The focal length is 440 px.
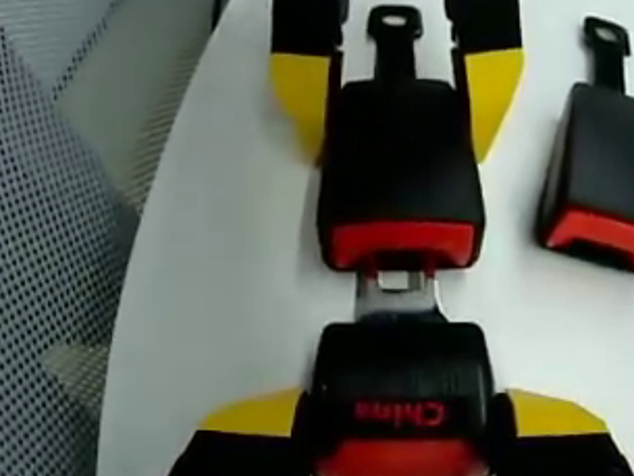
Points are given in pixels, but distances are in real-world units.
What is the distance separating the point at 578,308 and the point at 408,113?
0.10 m

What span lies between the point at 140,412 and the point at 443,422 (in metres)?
0.11

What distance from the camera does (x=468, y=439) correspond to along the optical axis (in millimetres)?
101

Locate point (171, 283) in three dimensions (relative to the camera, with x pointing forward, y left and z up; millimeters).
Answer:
(167, 57, -19)

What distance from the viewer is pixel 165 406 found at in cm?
14.6

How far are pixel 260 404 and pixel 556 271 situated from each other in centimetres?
11.4

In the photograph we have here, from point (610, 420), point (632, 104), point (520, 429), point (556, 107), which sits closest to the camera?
point (520, 429)

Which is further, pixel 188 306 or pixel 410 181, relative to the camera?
pixel 188 306

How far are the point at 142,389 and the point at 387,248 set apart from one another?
104 mm

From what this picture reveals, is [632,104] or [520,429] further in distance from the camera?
[632,104]

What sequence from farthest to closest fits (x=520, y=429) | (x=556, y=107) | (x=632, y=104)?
1. (x=556, y=107)
2. (x=632, y=104)
3. (x=520, y=429)

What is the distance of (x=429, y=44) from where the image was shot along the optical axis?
0.21 metres

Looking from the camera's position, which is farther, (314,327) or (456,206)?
(314,327)

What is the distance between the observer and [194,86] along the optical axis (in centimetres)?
21.8

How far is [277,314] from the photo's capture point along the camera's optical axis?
156mm

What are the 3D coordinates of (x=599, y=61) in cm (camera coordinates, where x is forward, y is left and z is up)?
(17.9, -14.3, 8.8)

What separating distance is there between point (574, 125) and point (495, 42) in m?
0.04

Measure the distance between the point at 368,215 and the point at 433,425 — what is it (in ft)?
0.21

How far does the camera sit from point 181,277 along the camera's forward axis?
0.17m

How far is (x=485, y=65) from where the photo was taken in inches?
5.43

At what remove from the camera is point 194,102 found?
212 mm

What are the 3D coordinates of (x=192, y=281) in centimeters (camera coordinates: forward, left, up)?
(16.6, 4.8, -1.8)

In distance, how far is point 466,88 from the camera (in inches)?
5.69
